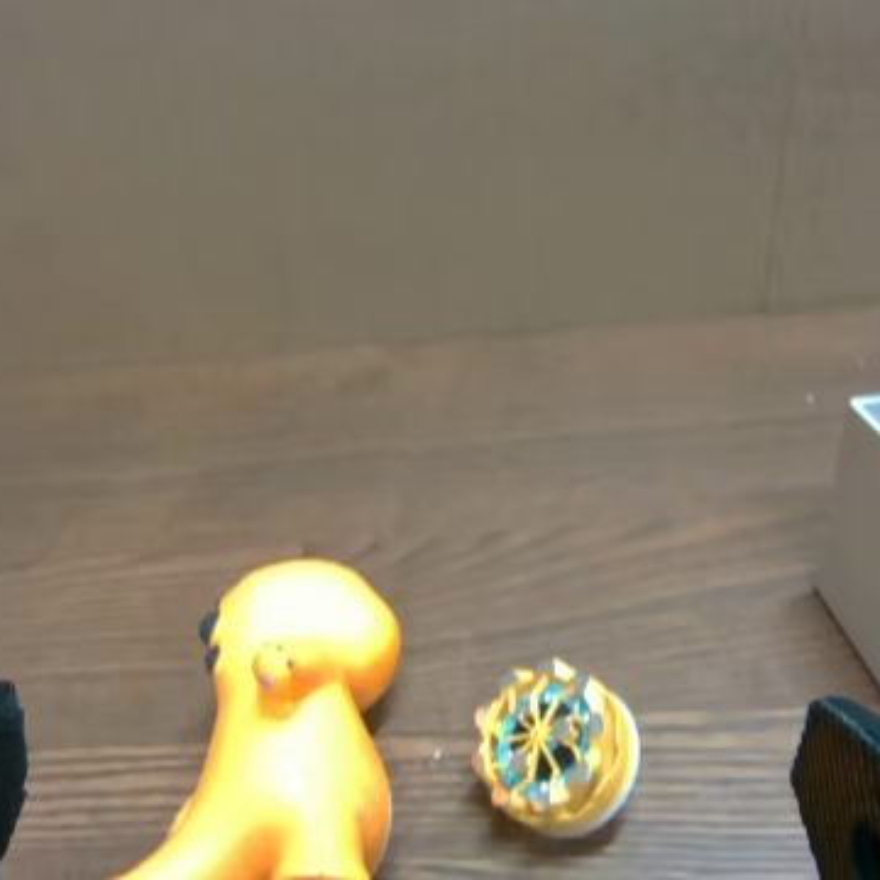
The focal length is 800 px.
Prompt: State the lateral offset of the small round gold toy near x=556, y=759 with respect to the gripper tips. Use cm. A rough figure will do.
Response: Around 4 cm to the right.

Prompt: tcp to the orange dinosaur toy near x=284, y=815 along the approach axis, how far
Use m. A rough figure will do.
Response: Still 0.07 m.

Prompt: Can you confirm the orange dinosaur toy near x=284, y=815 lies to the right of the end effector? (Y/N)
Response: N

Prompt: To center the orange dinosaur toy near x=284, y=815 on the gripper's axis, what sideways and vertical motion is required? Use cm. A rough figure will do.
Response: Move 3 cm to the left and 10 cm down.

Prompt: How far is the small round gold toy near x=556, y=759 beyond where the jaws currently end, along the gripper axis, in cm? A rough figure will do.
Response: Roughly 11 cm ahead of the tips.

